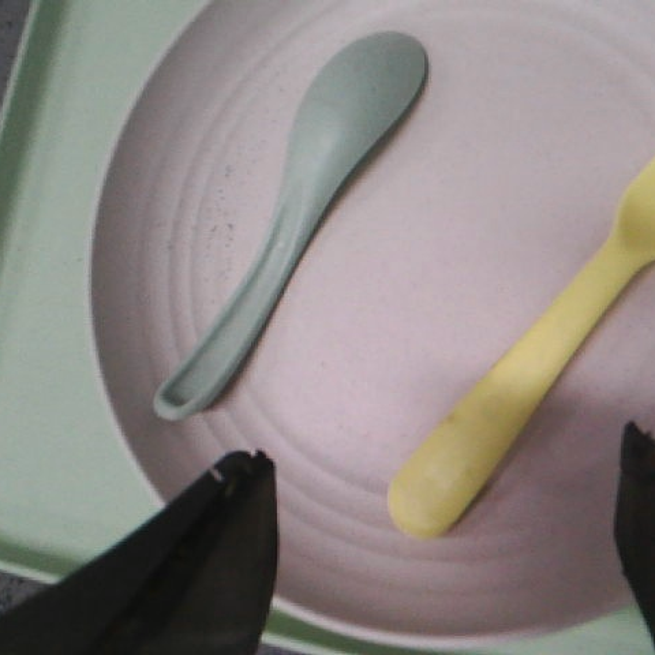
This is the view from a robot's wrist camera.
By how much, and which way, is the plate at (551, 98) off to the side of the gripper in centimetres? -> right: 3.7
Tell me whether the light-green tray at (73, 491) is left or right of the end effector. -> left
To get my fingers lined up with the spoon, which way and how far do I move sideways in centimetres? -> left: 2.4
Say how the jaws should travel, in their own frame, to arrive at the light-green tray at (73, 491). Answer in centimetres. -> left: 13.2, down: 7.6, forward: 10.8
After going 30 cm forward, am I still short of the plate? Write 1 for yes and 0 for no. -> 0
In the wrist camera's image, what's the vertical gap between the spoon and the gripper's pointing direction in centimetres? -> up: 6.2
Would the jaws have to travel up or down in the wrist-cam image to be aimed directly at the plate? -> up
